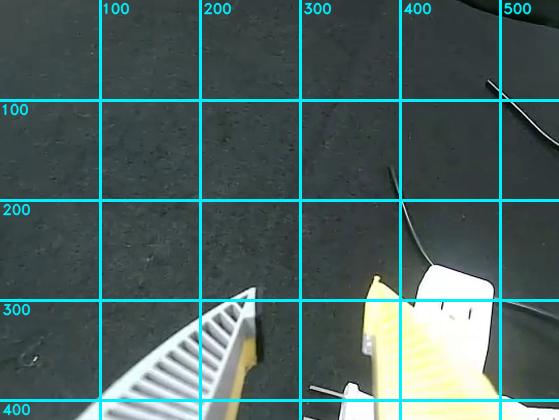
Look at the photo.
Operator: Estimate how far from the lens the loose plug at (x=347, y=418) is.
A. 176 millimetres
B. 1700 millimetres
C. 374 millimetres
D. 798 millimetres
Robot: A
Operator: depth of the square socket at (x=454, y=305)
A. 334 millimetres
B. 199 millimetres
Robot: B
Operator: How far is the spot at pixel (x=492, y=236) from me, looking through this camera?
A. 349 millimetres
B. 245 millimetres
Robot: B
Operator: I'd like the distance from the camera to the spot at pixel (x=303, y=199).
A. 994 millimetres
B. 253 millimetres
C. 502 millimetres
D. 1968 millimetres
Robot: B
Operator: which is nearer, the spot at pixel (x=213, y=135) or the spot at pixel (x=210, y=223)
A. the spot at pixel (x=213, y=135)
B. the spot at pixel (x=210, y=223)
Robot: B
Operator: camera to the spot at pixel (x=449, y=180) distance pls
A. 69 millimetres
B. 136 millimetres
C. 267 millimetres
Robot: C
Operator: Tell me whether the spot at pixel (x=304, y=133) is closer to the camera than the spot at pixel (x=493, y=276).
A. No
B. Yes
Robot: A
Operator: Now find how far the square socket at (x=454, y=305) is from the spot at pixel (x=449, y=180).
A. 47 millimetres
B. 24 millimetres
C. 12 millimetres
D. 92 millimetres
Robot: D
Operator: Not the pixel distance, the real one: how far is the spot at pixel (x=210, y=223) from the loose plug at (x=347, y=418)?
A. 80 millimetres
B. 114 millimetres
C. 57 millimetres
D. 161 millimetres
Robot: B
